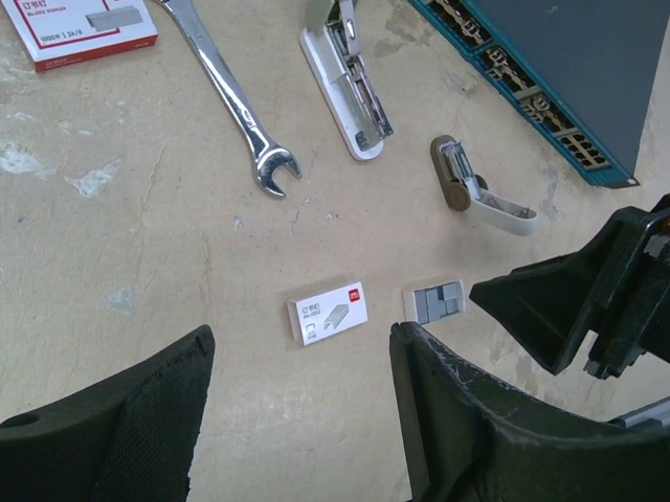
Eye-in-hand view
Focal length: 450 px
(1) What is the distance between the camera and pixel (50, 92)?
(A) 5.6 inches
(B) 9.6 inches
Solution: B
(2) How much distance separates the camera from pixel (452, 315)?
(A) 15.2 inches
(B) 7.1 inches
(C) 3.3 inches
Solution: A
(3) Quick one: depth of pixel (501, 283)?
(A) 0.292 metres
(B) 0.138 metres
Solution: A
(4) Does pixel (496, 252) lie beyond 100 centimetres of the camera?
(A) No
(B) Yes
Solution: A
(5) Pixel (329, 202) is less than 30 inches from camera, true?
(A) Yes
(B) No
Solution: A
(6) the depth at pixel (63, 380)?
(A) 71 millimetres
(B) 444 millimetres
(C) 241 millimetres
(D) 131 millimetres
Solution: C
